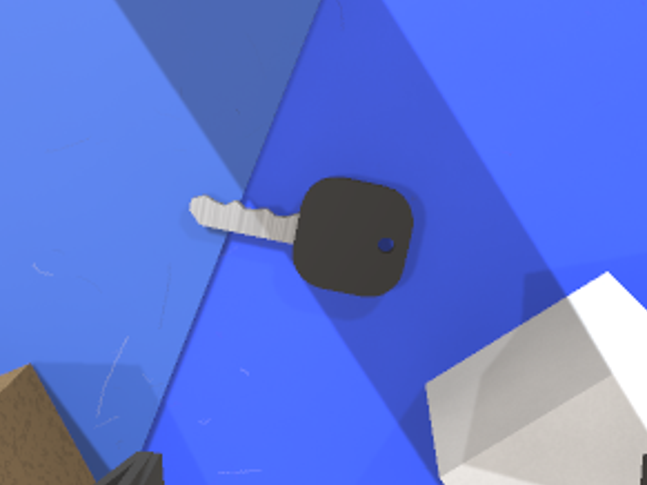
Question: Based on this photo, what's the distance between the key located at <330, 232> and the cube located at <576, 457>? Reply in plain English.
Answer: Estimated: 3.1 in.

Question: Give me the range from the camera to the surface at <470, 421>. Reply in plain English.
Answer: Looks like 8.0 in.

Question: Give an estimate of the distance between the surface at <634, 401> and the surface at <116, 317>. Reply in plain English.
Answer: Estimated: 5.0 in.

